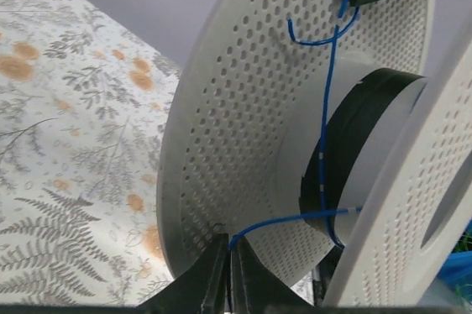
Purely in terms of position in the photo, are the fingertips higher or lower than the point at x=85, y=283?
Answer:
higher
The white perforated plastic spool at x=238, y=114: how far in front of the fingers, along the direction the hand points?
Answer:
2.3 cm
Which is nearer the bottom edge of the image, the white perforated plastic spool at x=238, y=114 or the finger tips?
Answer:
the finger tips
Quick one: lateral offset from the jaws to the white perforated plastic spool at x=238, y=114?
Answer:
0.3 cm right
